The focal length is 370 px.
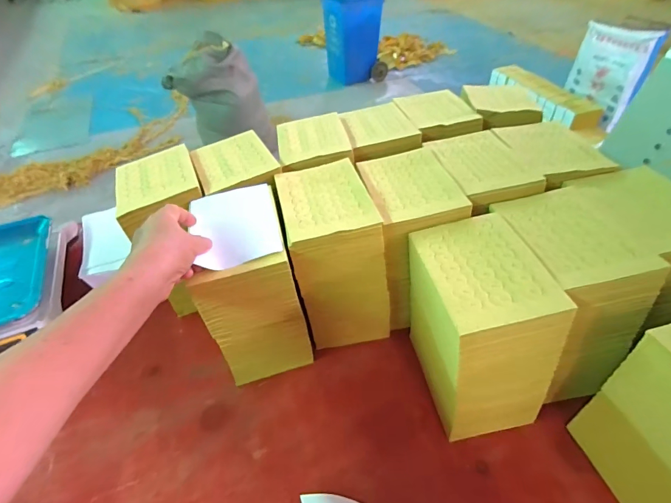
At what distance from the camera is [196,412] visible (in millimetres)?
517

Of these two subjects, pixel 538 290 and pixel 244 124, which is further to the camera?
pixel 244 124

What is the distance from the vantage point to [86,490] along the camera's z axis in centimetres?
46.7

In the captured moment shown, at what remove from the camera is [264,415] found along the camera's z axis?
0.507 meters

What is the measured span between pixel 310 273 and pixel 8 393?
0.301 meters

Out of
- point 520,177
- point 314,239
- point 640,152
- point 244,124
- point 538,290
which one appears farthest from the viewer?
point 244,124

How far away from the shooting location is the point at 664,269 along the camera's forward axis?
373 mm

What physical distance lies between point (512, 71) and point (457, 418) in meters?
2.576

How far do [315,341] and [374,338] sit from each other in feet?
0.301

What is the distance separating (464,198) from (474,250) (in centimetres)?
8.4

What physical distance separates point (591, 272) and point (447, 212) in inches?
6.53

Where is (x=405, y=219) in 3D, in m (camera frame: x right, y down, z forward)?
(0.089, -0.040, 0.466)

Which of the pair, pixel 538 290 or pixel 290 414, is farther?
pixel 290 414

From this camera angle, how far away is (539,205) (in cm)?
47.4

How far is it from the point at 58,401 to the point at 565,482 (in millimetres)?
530

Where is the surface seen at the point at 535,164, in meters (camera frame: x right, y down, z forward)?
(0.283, -0.123, 0.523)

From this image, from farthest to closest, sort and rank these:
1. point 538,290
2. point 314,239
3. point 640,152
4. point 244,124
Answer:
point 244,124 → point 640,152 → point 314,239 → point 538,290

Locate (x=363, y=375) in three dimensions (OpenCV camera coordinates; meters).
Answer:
(0.039, 0.176, 0.525)

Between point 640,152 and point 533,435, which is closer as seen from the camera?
point 533,435

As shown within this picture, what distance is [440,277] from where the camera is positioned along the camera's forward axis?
405 millimetres

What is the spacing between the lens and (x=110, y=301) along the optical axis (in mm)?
302

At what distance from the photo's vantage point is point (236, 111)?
6.864 feet

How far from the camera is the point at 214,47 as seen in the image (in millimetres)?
1993
